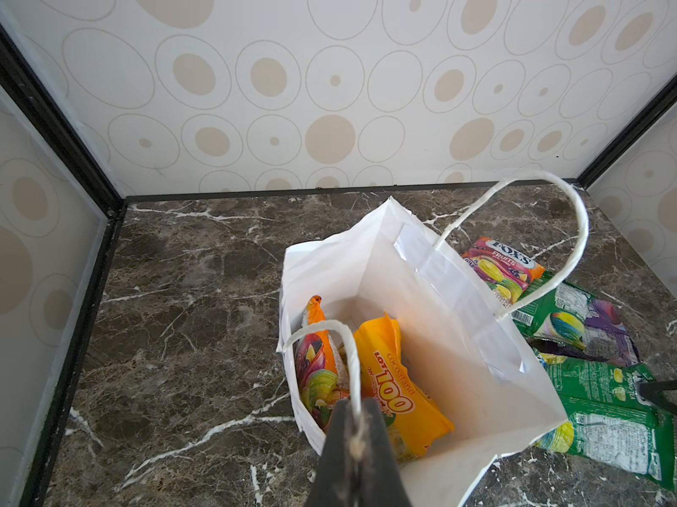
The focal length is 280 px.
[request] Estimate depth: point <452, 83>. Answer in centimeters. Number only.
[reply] 53.5
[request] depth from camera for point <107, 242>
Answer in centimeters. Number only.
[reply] 57.0
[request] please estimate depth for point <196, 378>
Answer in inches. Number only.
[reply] 16.5
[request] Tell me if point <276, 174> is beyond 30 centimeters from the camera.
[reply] yes
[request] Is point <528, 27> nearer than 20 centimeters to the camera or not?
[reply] no
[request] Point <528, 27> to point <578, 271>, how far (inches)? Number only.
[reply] 18.4
